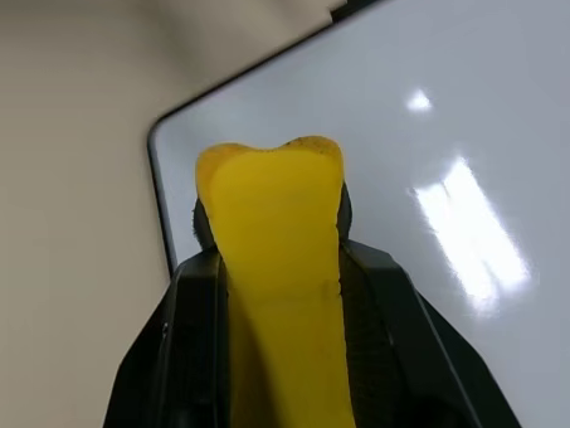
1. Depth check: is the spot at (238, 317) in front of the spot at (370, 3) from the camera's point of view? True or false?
True
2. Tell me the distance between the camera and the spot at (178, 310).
74 mm
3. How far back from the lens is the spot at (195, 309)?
74 mm
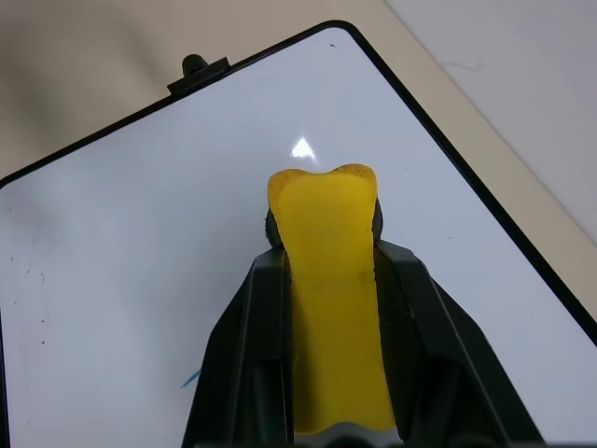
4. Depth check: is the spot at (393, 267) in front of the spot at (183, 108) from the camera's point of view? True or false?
True
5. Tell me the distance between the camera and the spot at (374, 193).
99 mm
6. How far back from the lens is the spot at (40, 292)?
153 mm
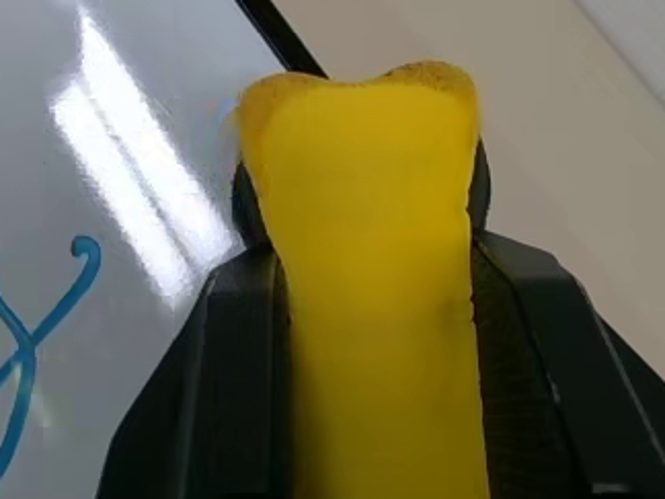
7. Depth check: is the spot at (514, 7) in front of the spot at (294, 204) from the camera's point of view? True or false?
False
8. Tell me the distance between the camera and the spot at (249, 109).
100 mm
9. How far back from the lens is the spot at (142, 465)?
65 mm
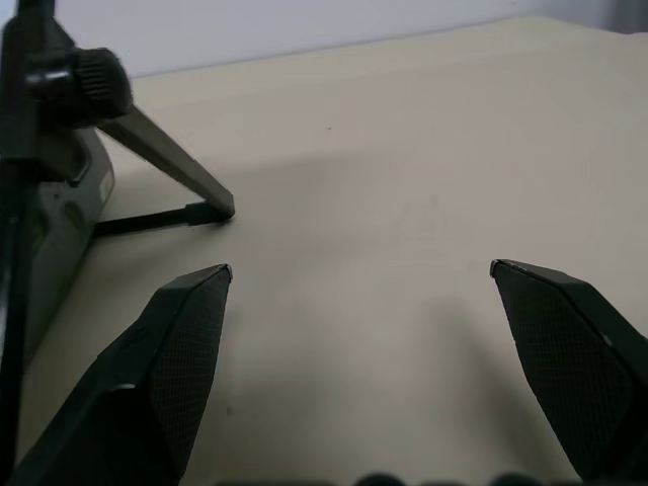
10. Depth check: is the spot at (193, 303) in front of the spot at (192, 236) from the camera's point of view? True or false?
True
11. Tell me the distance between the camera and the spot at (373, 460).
97 mm
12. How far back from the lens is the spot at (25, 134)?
80 mm
